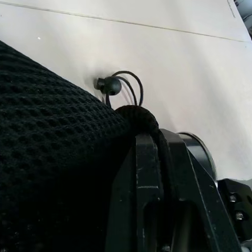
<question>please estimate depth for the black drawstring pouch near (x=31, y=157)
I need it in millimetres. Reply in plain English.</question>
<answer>The depth is 65 mm.</answer>
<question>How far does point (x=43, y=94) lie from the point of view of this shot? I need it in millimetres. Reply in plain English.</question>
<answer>The depth is 78 mm.</answer>
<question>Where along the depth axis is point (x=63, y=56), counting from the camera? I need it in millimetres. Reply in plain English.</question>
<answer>That's 161 mm.</answer>
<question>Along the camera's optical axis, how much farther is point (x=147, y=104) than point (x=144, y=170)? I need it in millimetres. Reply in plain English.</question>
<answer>Point (x=147, y=104) is 137 mm farther back.</answer>
